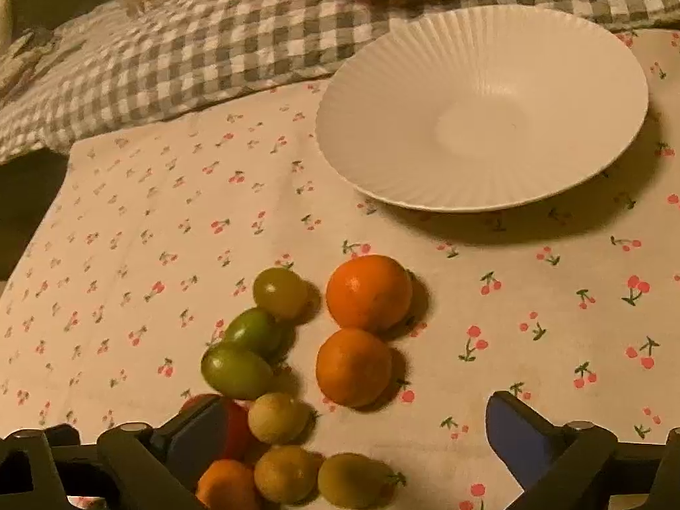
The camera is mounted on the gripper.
- Direction check: does moving the white ribbed plate at [496, 107] to the green fruit at [232, 369] mean going left or right in the image? Format: JSON
- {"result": "left"}
- Is the orange fruit at [371, 289] too broad to fit between fingers with a 6 cm opening? Format: JSON
- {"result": false}
- Tell me whether the white ribbed plate at [496, 107] is left or right of the orange fruit at [371, 289] in the image. Format: JSON
- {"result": "right"}
- The white ribbed plate at [496, 107] doesn't move. Which direction in the frame, up or down, does the orange fruit at [371, 289] have to travel to reach it? Format: JSON
- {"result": "up"}
- Is the orange fruit at [371, 289] located up or down from the green fruit at [232, 369], as seen in the picture? Format: JSON
- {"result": "up"}
